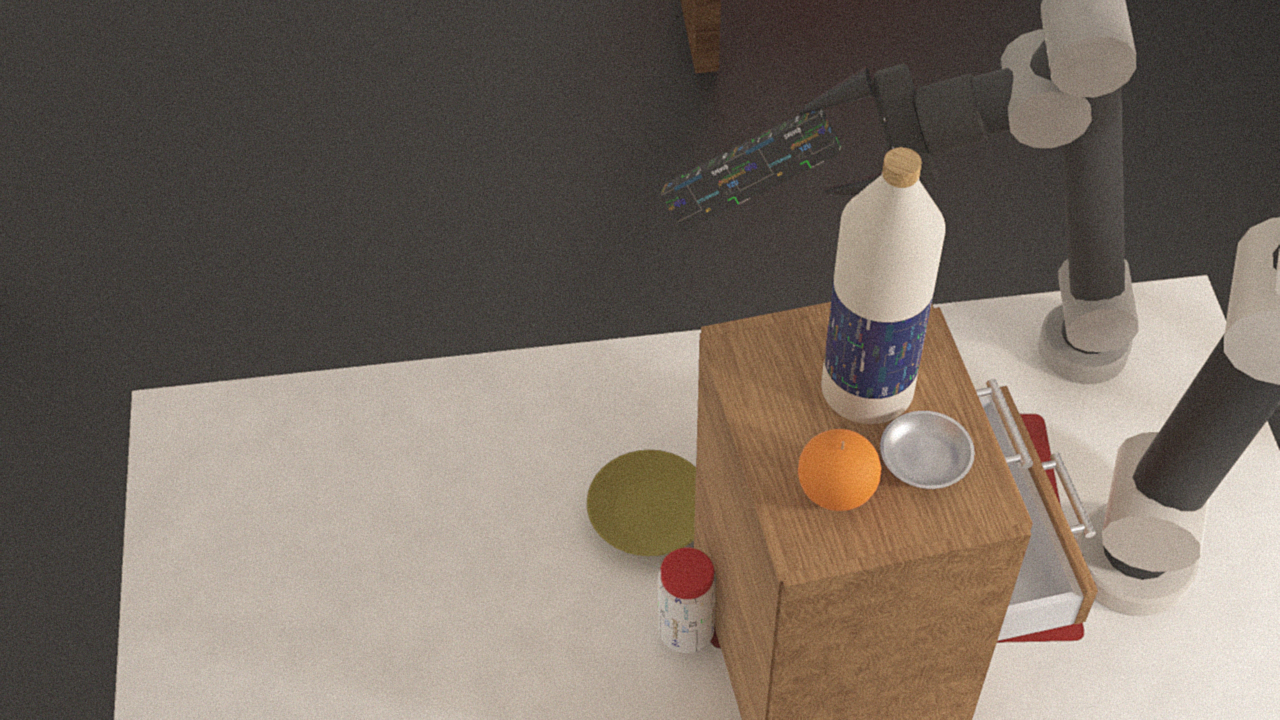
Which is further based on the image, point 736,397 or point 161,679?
point 161,679

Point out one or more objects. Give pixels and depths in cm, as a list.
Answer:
- jar [686,600]: 189.8 cm
- box [751,168]: 196.5 cm

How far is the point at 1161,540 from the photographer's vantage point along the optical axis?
6.242 feet

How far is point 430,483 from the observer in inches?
83.98

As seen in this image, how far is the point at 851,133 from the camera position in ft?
11.584

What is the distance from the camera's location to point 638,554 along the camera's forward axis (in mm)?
2044

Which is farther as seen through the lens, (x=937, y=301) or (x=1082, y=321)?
(x=937, y=301)

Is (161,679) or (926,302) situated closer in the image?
(926,302)

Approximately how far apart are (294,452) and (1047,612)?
92.6 cm

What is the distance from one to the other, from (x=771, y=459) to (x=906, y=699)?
342mm

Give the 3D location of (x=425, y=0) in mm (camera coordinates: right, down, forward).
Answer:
(-457, -766, 3779)

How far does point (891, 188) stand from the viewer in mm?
1446

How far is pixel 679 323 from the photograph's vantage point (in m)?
3.249

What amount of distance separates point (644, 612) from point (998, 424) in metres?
0.455

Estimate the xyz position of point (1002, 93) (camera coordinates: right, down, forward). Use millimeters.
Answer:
(383, -282, 1873)

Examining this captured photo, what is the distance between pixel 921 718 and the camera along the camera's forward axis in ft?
6.098

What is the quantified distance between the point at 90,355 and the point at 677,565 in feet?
5.550

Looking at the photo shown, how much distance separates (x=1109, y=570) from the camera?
2011 mm
